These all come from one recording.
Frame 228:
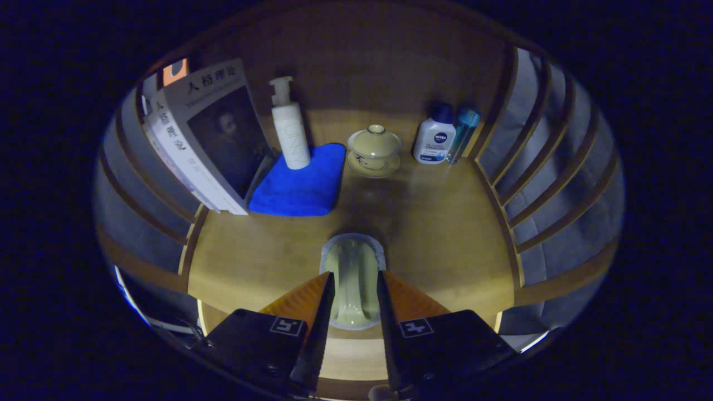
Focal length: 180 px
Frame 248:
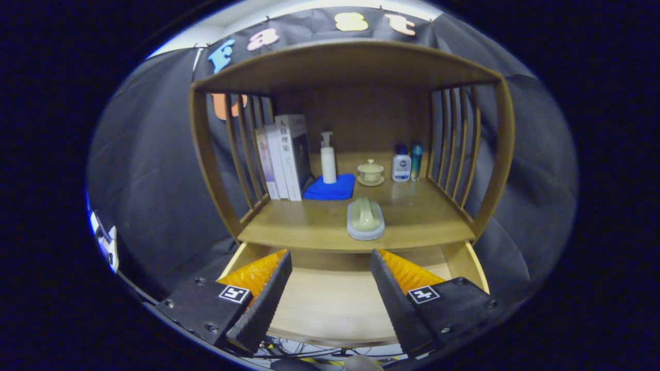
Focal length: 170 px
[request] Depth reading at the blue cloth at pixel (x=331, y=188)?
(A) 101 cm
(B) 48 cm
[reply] (B)
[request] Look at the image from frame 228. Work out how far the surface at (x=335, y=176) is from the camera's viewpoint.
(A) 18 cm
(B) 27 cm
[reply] (B)
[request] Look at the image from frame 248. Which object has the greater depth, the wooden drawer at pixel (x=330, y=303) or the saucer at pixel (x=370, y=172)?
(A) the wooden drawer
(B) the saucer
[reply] (B)
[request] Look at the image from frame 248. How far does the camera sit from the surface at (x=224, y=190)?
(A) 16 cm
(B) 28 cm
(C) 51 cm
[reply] (B)
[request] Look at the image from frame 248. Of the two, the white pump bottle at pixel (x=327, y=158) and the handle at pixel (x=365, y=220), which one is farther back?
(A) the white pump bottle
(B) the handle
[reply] (A)
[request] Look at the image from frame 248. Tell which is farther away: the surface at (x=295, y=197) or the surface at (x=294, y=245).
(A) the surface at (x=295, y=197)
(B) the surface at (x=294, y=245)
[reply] (A)
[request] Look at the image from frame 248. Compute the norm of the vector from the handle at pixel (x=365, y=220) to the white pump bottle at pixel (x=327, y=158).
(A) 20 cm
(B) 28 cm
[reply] (B)
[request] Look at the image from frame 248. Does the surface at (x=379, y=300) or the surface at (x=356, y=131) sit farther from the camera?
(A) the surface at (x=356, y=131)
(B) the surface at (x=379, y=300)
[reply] (A)
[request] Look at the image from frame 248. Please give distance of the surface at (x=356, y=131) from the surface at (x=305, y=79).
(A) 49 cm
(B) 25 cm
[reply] (B)
